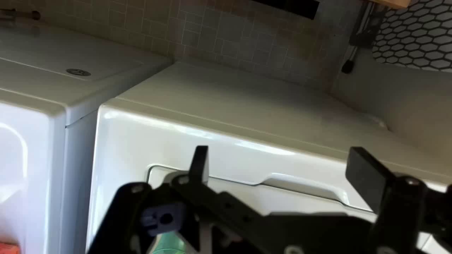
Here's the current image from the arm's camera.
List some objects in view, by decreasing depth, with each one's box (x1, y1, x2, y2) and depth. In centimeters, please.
- hexagon patterned fabric: [373, 0, 452, 72]; 71.8 cm
- white washing machine: [0, 22, 171, 254]; 49.4 cm
- white washing machine: [87, 60, 452, 247]; 40.1 cm

